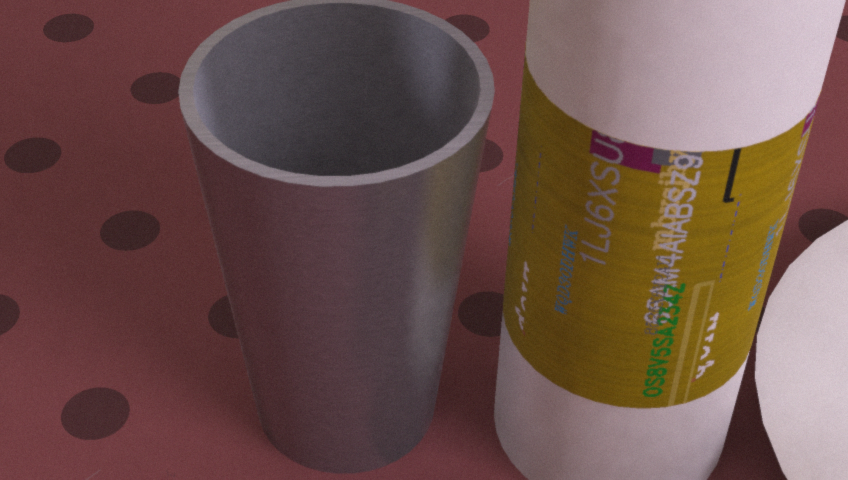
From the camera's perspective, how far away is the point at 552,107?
0.267 meters

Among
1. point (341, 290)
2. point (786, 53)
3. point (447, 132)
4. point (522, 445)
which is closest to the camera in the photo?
point (786, 53)

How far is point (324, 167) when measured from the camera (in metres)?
0.337

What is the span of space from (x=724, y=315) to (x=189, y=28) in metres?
0.256

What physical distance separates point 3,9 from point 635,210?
30.1 cm

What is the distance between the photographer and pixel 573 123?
0.264 m

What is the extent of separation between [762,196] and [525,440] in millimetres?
96

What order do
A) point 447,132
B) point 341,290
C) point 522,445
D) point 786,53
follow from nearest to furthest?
point 786,53 → point 341,290 → point 447,132 → point 522,445

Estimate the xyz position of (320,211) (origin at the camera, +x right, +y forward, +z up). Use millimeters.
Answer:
(-20, 269, 6)

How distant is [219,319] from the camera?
38.0 centimetres

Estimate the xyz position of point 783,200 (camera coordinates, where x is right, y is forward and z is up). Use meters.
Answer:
(0.074, 0.280, 0.008)

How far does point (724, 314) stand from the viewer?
0.960 feet

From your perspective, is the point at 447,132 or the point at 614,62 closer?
the point at 614,62

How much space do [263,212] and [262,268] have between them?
0.019 metres

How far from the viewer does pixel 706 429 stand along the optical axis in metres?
0.323

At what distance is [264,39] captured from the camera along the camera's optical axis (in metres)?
0.309

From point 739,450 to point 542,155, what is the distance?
0.117 meters

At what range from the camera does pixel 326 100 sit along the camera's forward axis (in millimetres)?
325

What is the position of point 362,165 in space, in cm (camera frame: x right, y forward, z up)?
(-1.5, 33.7, 1.8)

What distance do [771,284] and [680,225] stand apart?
0.136 m

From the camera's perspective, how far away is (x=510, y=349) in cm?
32.5

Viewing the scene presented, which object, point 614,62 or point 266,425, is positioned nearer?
point 614,62
